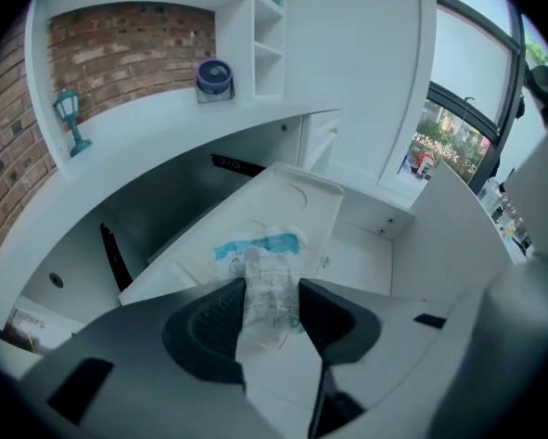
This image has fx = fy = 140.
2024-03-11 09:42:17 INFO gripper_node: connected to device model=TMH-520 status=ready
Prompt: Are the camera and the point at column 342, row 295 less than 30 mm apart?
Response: no

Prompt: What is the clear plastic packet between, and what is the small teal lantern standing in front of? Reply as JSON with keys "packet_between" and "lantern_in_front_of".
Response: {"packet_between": "gripper fingers", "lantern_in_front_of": "brick wall"}

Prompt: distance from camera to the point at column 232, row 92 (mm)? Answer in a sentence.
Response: It's 474 mm away.

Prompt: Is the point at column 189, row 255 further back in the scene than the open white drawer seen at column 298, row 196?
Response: no

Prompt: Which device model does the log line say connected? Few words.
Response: Model TMH-520

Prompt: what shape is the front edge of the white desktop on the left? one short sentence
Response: It is a curved arc.

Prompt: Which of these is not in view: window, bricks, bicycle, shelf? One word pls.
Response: Bicycle

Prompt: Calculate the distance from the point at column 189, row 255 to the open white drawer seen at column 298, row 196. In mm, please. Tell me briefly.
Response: Looks like 177 mm.

